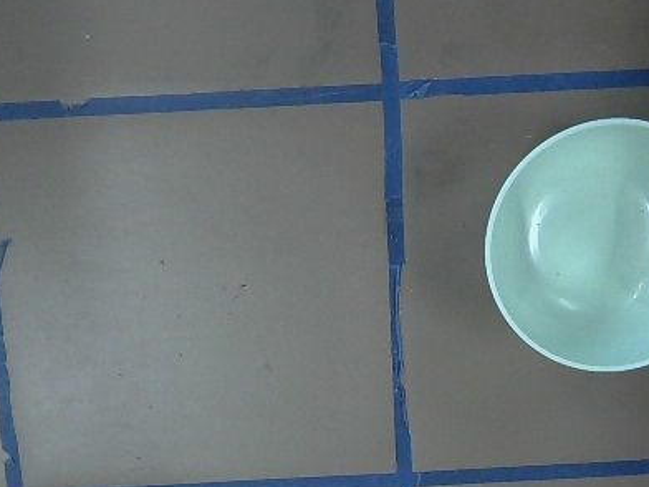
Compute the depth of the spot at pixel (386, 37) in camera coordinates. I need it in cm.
44.3 centimeters.
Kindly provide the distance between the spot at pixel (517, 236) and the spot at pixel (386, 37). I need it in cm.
About 13.7 centimeters.
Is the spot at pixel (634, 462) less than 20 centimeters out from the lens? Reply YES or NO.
NO
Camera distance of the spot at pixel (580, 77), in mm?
Around 440 millimeters.
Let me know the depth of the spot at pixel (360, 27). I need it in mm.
Maybe 443 millimeters.
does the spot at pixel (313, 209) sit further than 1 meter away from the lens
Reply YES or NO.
NO
